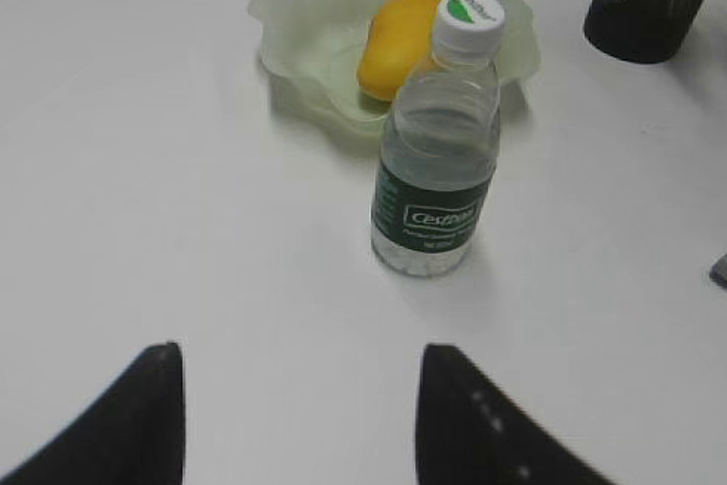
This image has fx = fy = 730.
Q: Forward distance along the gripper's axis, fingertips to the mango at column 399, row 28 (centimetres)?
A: approximately 44.1 centimetres
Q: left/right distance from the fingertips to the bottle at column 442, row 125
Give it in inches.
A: 2.9 inches to the right
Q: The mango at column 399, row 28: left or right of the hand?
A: right
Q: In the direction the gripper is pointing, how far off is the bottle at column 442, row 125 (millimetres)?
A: approximately 250 millimetres
